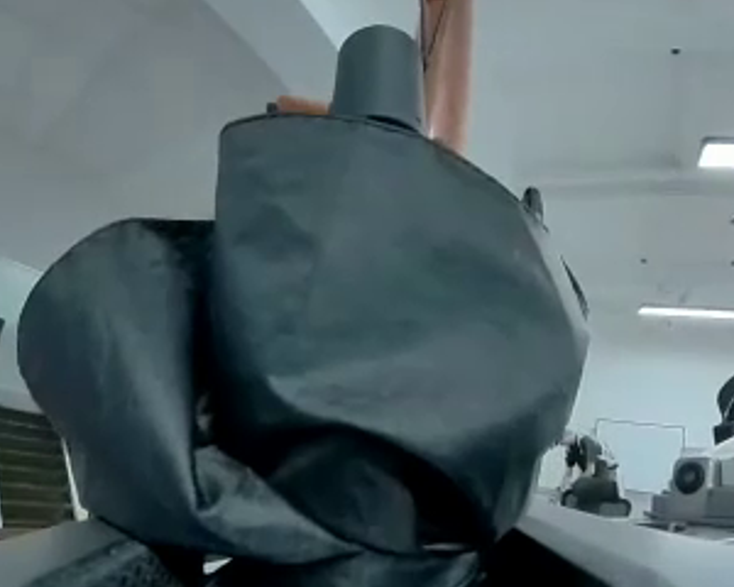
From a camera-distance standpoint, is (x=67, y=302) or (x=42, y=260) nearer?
(x=67, y=302)

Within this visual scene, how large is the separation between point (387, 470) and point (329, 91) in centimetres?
127.9

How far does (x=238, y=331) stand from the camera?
67 millimetres

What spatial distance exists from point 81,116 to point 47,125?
0.529 meters

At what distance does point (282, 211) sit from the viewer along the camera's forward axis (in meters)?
0.069

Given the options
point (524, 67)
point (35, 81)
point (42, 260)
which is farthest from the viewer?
point (42, 260)

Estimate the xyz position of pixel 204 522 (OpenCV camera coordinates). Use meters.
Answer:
(-0.030, 0.042, 0.057)

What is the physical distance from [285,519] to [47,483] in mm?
6024

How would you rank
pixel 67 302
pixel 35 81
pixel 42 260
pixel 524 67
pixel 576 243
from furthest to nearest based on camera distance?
pixel 42 260, pixel 576 243, pixel 35 81, pixel 524 67, pixel 67 302

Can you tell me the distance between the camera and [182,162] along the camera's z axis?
3.696 m

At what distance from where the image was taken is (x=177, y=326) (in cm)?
6.7

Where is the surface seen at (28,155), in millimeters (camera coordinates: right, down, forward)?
(-3919, -1725, 3259)

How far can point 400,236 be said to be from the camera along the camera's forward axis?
72 millimetres

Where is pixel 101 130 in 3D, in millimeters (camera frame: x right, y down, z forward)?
(-2701, -1745, 3162)

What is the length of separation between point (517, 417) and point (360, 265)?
0.144 feet

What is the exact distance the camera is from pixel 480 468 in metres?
0.067

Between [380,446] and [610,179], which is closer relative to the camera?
[380,446]

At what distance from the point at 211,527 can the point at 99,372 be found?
3.7 cm

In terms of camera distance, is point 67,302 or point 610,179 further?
point 610,179

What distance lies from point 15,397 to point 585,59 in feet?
24.774

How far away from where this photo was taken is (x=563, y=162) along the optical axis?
105.68 inches

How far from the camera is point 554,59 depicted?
6.117 ft

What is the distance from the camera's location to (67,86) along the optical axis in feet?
8.430
